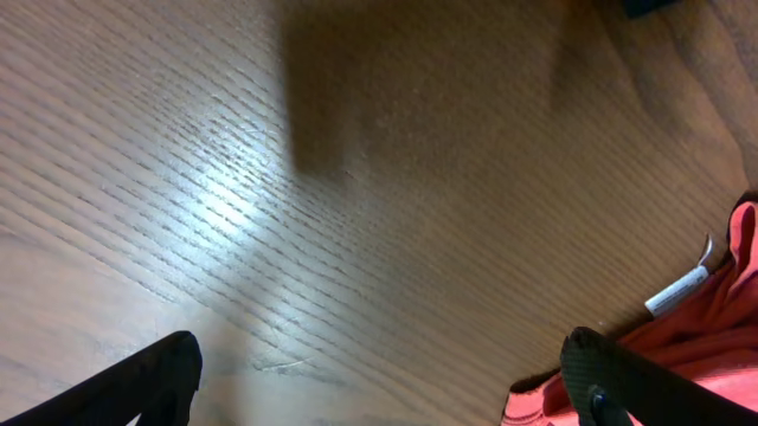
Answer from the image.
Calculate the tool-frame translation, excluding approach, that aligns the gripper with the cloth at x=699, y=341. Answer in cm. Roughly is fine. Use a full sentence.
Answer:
To center the cloth at x=699, y=341 on the tool axis, the gripper moves 15 cm to the right and 6 cm down.
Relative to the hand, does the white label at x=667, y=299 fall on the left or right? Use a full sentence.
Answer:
In the photo, the white label at x=667, y=299 is found to the right of the gripper.
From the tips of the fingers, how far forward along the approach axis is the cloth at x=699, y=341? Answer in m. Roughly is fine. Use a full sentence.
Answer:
The fingertips would draw level with the cloth at x=699, y=341 after a forward move of 0.07 m.
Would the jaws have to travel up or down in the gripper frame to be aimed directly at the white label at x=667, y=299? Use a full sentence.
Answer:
To aim directly at the white label at x=667, y=299, the end effector must shift, in its own frame, down.
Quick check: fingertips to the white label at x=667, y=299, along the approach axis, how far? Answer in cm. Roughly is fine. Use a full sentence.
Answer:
The along-axis distance from the fingertips to the white label at x=667, y=299 works out to 8 cm.
